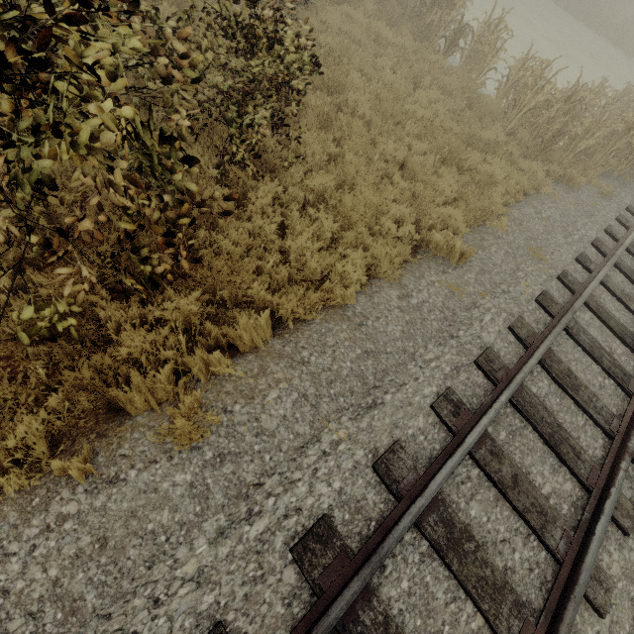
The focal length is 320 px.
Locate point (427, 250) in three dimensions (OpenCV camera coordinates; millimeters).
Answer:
(2005, -1214, 5754)

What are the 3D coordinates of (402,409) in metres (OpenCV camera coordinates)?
(0.96, 1.04, 3.57)

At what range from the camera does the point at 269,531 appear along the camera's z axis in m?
2.65

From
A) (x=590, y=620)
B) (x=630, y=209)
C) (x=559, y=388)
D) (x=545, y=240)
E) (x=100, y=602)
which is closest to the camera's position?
(x=100, y=602)

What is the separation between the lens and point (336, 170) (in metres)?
5.41

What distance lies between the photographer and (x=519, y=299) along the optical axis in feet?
17.1

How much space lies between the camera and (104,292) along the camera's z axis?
3568 millimetres

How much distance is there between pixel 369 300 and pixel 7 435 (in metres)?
4.07

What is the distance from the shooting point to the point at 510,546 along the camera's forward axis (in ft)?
10.5

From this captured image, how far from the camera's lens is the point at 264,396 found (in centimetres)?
331

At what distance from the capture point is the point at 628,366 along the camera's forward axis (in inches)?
206

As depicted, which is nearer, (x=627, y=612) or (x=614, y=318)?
(x=627, y=612)

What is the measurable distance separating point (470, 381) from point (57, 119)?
459 cm

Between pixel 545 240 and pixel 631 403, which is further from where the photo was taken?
pixel 545 240

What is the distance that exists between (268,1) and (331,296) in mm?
3980

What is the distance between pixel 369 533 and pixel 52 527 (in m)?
2.54

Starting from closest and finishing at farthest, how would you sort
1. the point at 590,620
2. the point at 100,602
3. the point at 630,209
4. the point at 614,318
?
1. the point at 100,602
2. the point at 590,620
3. the point at 614,318
4. the point at 630,209

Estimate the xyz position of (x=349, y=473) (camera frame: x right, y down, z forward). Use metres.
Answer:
(0.31, 1.50, 3.05)

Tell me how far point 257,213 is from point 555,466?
5.14 metres

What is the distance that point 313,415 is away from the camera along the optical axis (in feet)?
11.0

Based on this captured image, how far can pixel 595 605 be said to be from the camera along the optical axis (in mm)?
3123

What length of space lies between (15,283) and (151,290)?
1.27m

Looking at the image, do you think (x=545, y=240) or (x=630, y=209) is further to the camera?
(x=630, y=209)
